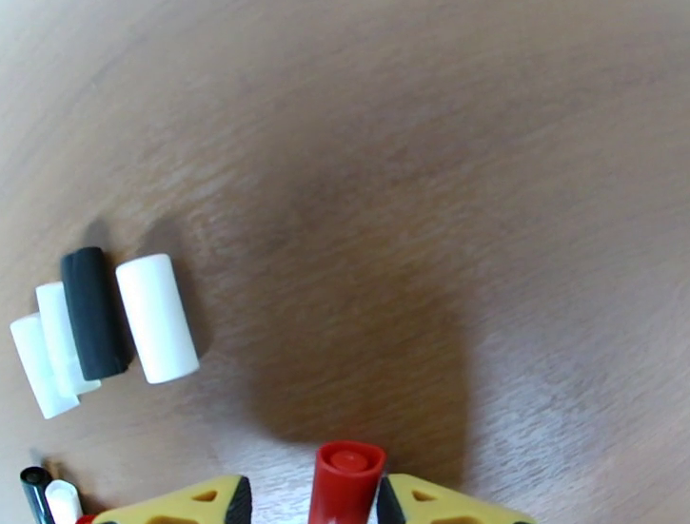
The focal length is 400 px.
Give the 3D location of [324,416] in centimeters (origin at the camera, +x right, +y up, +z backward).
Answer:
(-0.5, -4.0, -9.9)

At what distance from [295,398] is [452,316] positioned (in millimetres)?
45

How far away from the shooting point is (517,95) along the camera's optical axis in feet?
0.288

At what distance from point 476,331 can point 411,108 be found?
56 millimetres

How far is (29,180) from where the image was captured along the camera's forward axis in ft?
0.375

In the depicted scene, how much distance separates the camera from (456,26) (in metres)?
0.089

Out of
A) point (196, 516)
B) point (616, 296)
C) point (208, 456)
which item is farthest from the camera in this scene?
point (208, 456)

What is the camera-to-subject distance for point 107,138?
0.351 ft

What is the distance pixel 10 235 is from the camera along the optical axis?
0.118 m

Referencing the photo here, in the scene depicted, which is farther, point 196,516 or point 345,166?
point 345,166

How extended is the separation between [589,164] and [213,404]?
0.396 feet

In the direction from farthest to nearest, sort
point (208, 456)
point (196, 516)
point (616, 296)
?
point (208, 456) → point (616, 296) → point (196, 516)

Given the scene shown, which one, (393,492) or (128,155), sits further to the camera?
(128,155)

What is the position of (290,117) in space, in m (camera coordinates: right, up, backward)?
(-0.013, 0.037, -0.097)

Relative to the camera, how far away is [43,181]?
11.3 centimetres

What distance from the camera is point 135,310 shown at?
0.093m

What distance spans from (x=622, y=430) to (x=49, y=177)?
0.205 meters

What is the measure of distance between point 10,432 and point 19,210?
0.359ft

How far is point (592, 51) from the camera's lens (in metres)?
0.083

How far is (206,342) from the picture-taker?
10.4cm

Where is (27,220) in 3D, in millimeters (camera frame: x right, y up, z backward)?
(-121, 18, -115)

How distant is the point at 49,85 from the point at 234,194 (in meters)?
0.104

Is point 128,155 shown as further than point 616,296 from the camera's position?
Yes
